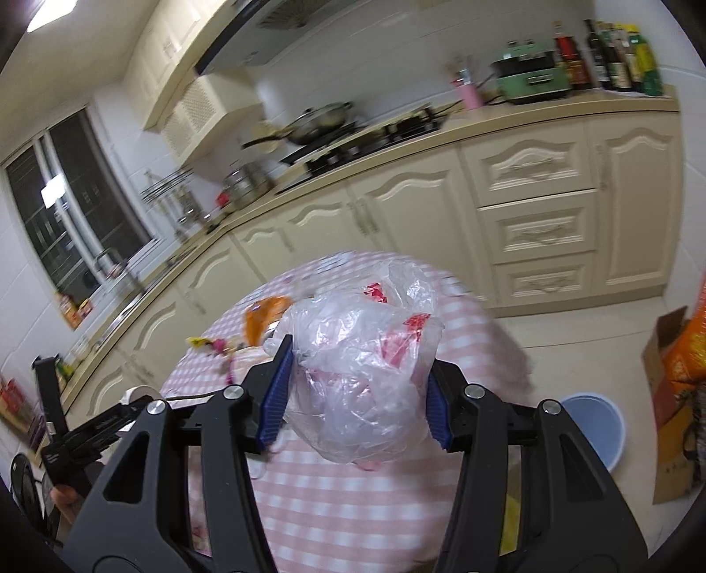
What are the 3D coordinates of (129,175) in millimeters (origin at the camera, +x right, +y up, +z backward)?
(-1536, 654, -1291)

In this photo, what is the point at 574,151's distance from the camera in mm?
508

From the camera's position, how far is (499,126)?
57.7cm

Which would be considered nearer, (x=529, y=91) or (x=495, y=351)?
(x=495, y=351)

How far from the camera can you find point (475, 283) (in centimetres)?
95.1

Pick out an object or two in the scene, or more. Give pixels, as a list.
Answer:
- blue bucket (596,428)
- open cardboard box (666,389)

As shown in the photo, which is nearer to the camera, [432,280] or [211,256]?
[432,280]

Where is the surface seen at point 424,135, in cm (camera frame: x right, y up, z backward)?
(20.7, 40.4, -72.2)

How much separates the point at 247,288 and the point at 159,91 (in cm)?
139.1

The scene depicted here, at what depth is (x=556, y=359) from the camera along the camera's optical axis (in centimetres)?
74.1

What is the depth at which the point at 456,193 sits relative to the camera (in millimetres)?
765

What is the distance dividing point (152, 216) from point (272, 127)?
100.3 cm

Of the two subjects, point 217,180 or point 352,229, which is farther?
point 217,180

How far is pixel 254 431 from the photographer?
0.064 m

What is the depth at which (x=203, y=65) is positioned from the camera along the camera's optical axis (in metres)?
0.819

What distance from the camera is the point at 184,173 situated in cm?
163.2

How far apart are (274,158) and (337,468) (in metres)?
1.751

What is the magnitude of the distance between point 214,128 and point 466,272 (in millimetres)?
1540
